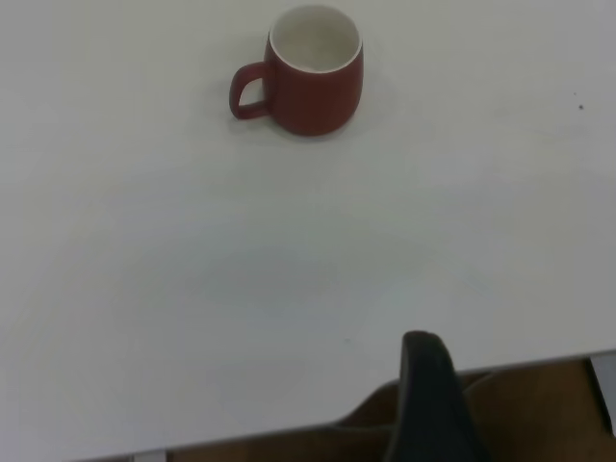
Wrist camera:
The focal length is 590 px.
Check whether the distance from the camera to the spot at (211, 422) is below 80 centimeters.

Yes

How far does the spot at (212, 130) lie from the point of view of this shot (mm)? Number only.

538

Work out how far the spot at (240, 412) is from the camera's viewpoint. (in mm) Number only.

438

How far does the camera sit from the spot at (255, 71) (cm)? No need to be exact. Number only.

51

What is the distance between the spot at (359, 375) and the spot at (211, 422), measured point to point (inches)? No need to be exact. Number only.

5

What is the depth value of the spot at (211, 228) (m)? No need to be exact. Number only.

0.50

